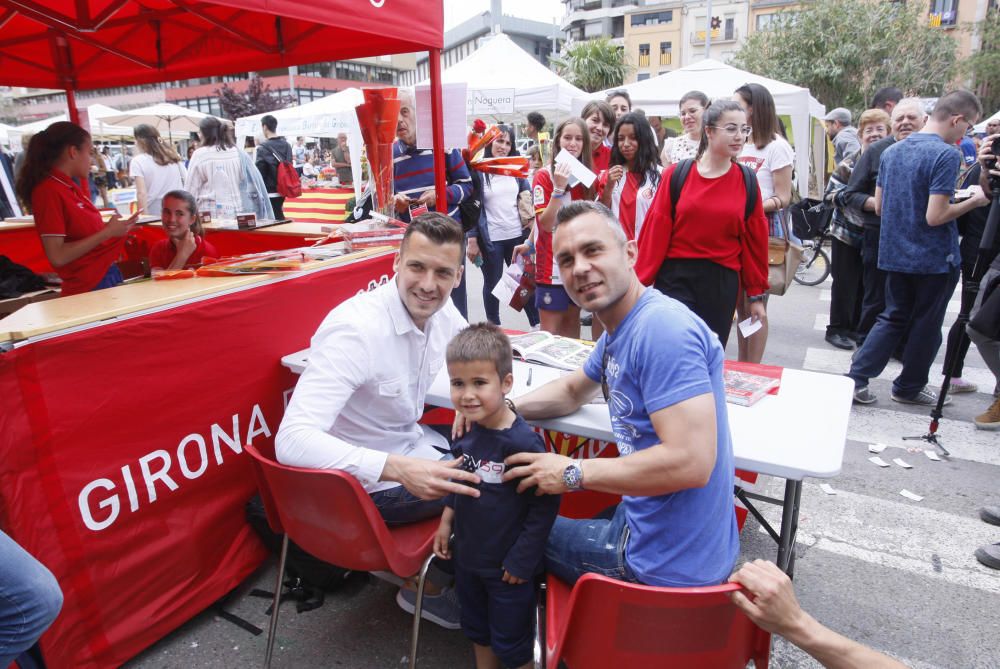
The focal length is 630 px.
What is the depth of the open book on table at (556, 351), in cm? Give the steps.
Edges: (509, 336), (589, 355)
Real span ≈ 37.9 cm
Apparent span = sqrt((589 - 509)^2 + (355 - 336)^2) = 82 px
Distance = focal length * real span / apparent span = 630 * 37.9 / 82 = 291.2 cm
